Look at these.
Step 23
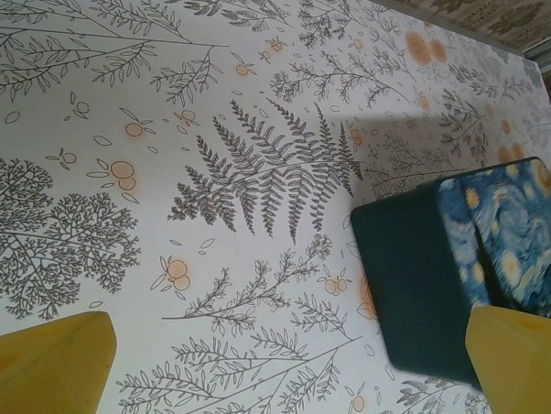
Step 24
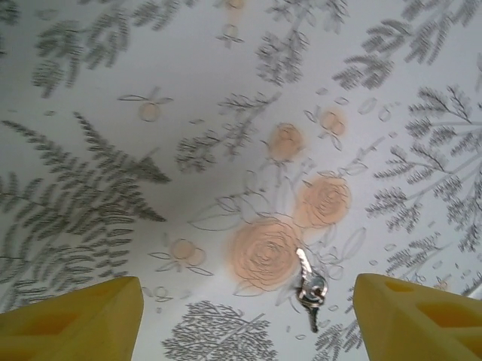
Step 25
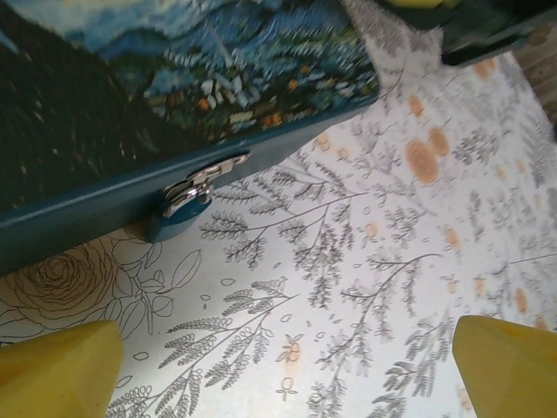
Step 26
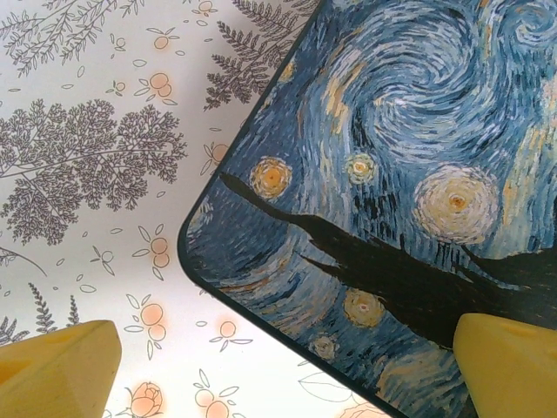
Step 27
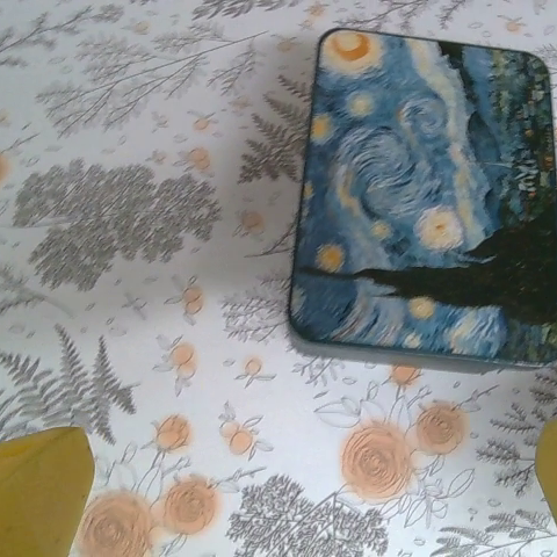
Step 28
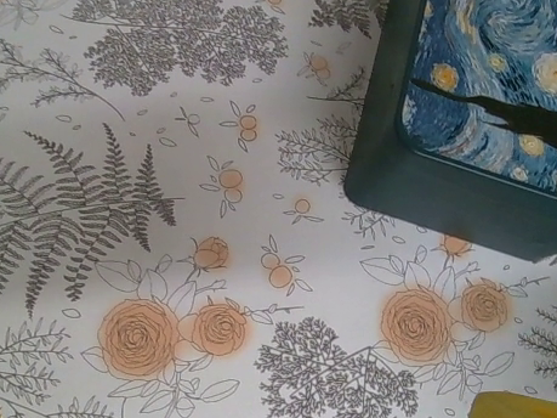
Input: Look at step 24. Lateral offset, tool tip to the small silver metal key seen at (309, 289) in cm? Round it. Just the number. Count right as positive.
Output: 3
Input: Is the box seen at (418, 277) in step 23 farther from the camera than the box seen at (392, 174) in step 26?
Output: Yes.
